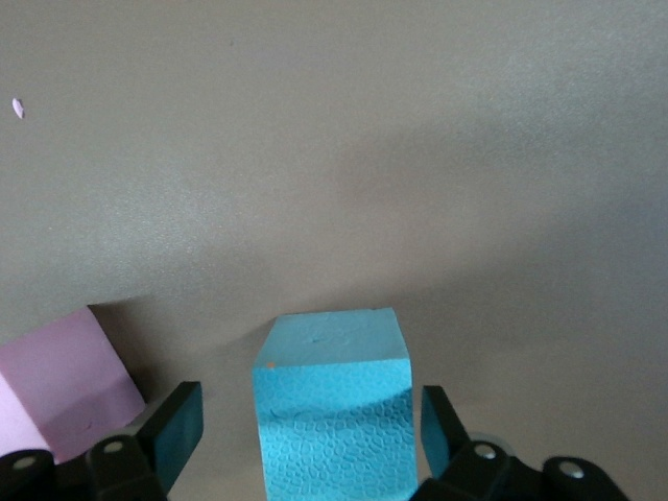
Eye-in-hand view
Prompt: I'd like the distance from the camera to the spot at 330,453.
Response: 153mm.

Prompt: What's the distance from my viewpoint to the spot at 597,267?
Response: 198mm.

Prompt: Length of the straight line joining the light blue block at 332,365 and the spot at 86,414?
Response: 123mm.

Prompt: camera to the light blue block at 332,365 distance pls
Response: 147mm.

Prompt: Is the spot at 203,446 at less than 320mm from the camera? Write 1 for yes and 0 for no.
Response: 1

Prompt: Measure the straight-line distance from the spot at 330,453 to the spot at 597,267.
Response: 154mm.

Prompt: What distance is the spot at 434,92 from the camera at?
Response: 187mm.

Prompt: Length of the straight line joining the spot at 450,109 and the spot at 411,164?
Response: 31mm.

